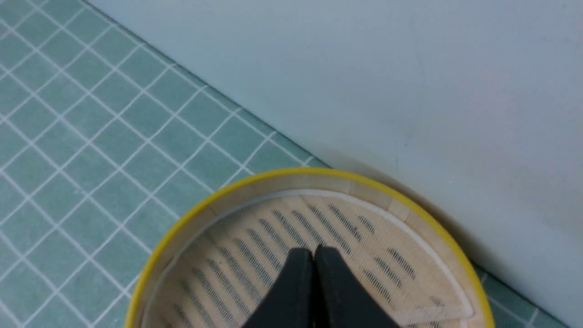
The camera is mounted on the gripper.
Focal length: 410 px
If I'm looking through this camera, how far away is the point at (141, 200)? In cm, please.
42.3
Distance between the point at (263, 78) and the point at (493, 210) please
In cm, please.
20.8
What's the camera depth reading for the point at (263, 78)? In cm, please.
35.6
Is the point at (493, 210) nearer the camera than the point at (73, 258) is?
yes
